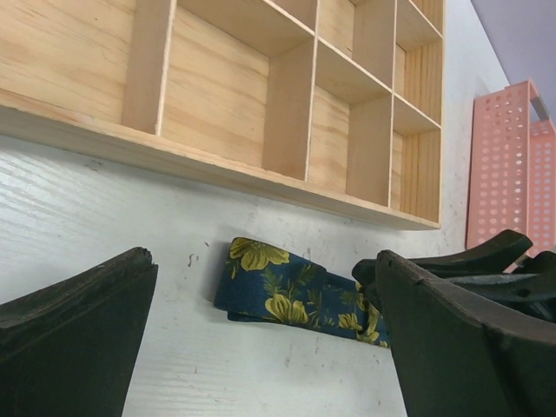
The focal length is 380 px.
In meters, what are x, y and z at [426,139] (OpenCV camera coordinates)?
(0.169, -0.079, 0.429)

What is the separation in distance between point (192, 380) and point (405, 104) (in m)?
0.303

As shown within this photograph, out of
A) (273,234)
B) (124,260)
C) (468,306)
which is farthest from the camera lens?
(273,234)

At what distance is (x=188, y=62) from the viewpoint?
24.9cm

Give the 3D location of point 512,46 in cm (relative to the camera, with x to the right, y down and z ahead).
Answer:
(45.6, -31.4, 72.7)

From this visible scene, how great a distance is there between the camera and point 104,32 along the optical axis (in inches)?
8.31

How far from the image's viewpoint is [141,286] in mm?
133

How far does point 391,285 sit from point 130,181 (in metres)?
0.163

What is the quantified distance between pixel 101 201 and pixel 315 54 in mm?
176

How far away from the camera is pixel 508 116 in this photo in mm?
595

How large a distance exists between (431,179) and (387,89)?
131 millimetres

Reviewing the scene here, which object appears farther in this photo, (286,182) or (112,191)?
(286,182)

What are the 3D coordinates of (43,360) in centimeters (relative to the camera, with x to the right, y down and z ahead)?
(-5.0, 3.2, 7.9)

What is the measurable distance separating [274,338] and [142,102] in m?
0.199

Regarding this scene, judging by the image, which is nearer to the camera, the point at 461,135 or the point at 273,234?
the point at 273,234

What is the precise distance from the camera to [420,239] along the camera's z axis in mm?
479

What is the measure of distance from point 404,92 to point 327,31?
0.486 ft

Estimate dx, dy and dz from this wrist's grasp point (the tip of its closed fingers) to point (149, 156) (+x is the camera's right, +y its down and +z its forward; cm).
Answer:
(-6.1, -4.6, 4.7)

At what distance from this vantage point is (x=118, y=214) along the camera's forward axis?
8.51 inches

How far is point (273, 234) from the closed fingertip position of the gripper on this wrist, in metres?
0.152

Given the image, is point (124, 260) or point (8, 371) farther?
point (124, 260)

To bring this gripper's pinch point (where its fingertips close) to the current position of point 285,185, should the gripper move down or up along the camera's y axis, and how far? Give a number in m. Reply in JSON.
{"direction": "up", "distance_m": 0.034}

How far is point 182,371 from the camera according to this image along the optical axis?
0.784 ft

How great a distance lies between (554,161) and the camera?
0.703m

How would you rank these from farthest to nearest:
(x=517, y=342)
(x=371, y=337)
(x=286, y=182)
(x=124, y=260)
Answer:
(x=371, y=337) → (x=286, y=182) → (x=124, y=260) → (x=517, y=342)

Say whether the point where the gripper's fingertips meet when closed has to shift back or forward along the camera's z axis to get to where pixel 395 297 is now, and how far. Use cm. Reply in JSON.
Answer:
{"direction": "back", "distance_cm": 2.5}

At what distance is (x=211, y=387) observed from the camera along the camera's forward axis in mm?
253
